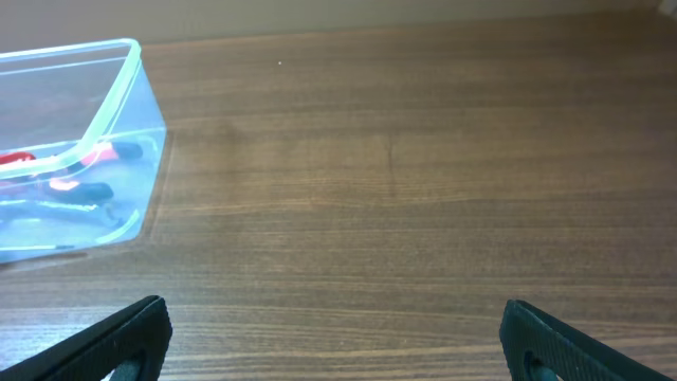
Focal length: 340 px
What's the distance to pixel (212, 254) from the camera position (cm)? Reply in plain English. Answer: The z-distance from the camera to pixel (212, 254) is 27.0 centimetres.
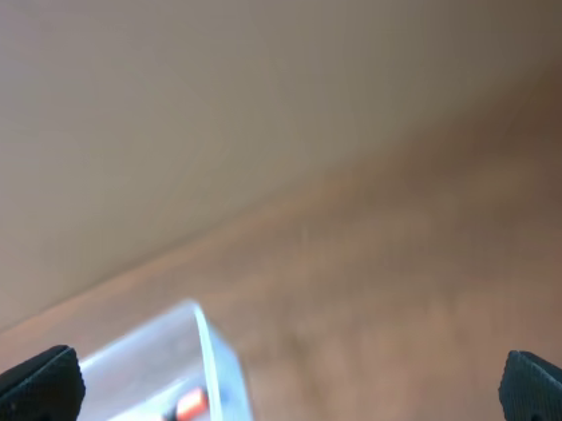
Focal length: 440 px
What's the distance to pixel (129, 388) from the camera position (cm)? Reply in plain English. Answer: The z-distance from the camera to pixel (129, 388) is 53.6 centimetres.
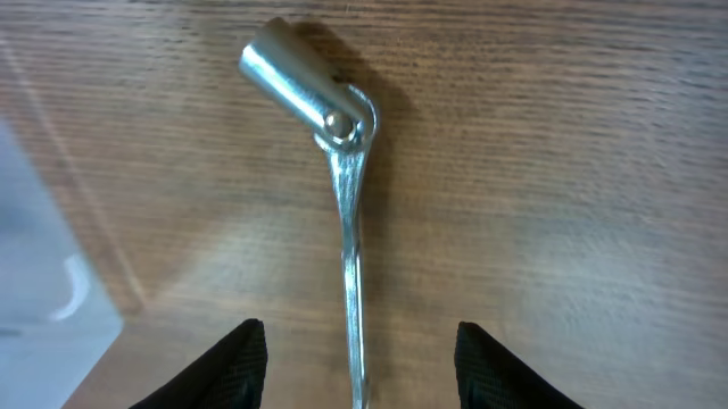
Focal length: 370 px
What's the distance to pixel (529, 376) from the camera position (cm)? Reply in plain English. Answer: The z-distance from the camera to pixel (529, 376) is 6.5 centimetres.
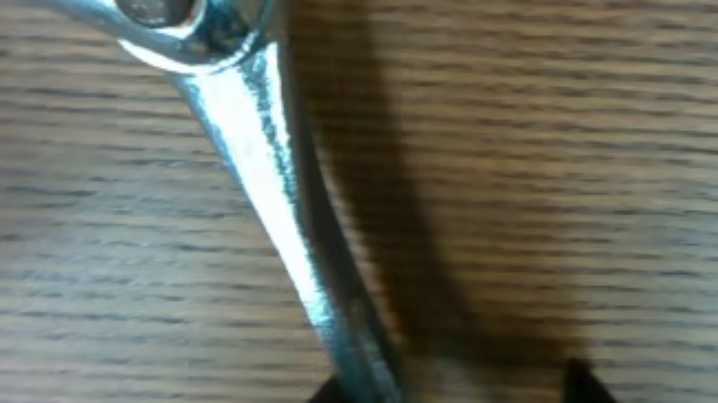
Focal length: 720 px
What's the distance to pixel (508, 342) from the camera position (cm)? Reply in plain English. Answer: The z-distance from the camera to pixel (508, 342) is 9.1 centimetres.
